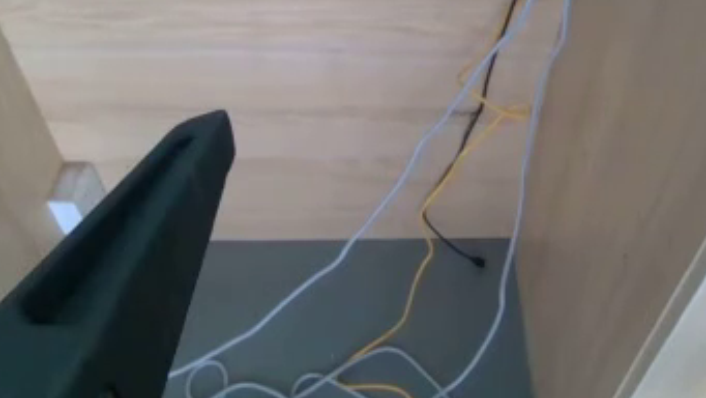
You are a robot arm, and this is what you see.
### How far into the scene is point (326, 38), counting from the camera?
about 919 mm

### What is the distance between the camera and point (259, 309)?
about 1163 mm

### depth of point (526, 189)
about 1082 mm

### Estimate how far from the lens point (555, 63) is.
about 891 mm

